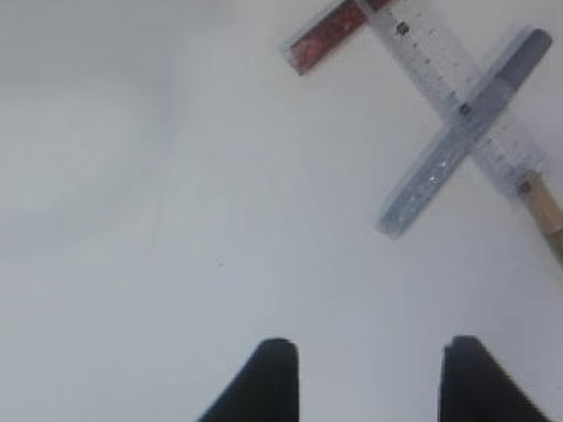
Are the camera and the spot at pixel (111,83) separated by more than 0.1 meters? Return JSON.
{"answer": true}

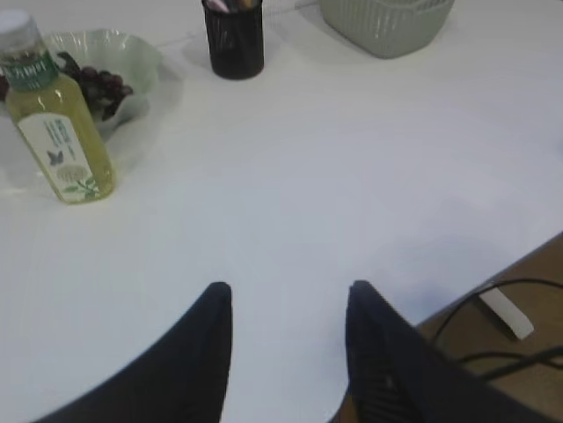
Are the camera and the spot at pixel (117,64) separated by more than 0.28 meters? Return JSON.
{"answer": true}

